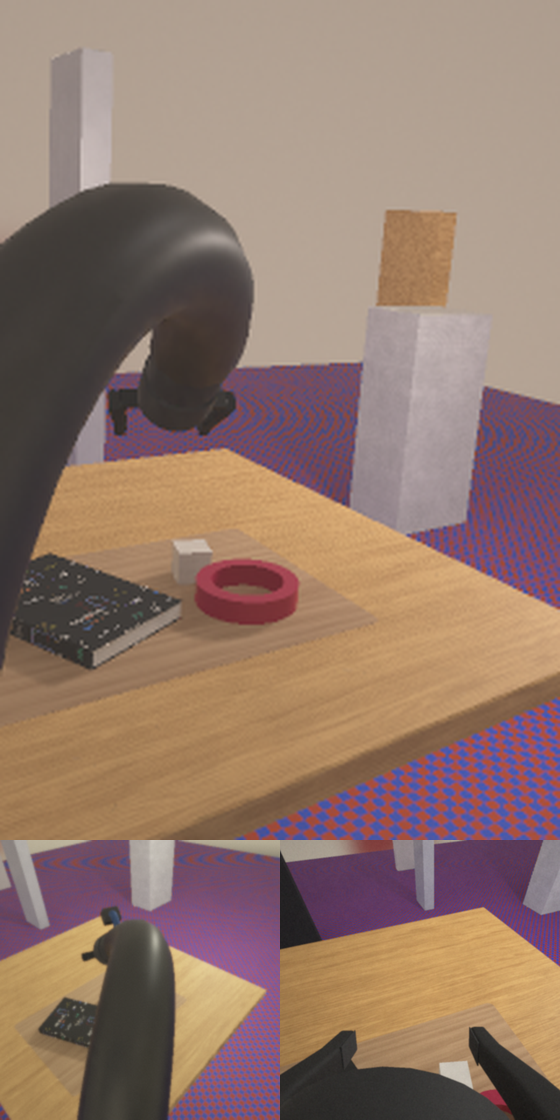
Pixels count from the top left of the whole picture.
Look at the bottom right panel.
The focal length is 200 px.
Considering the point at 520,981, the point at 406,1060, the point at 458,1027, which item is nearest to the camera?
the point at 406,1060

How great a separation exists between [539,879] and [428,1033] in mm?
2112

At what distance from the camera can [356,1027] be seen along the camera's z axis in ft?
1.140

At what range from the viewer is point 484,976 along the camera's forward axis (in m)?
0.419

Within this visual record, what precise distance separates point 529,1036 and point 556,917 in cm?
203.6

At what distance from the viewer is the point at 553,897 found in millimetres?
1804

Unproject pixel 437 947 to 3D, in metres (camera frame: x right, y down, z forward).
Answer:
(0.043, -0.082, 0.499)

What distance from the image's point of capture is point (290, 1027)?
0.354 meters

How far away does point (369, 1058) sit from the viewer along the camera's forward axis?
30.7cm

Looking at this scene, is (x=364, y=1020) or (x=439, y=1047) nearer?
(x=439, y=1047)

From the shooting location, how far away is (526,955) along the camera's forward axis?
1.511 feet

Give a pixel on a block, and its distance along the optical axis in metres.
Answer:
(457,1071), 0.251 metres

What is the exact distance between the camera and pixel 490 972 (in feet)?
1.395

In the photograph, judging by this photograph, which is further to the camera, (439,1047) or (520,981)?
(520,981)

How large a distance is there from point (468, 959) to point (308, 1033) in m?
0.351

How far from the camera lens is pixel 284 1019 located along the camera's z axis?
0.366 m

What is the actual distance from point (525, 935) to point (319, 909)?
208.5 cm

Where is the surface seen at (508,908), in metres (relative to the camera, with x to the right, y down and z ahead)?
(0.915, -0.734, 2.036)
